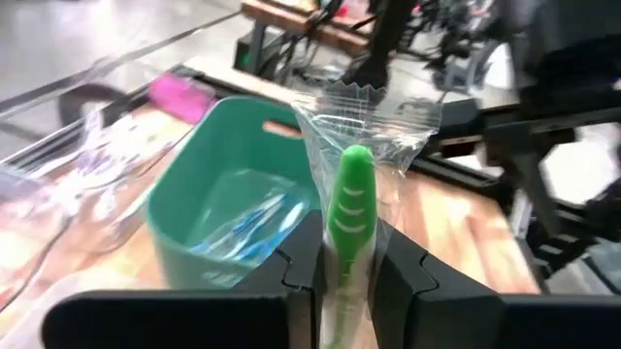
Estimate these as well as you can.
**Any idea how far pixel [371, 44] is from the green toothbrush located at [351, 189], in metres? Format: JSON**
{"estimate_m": 0.544}

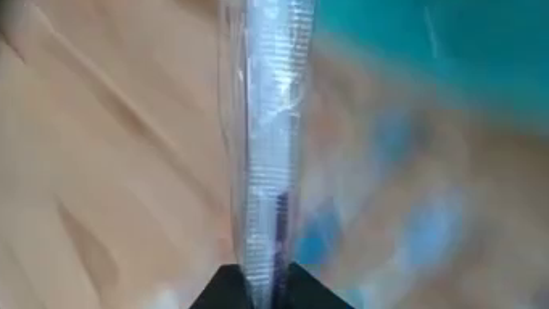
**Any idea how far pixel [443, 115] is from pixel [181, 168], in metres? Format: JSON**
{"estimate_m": 0.175}

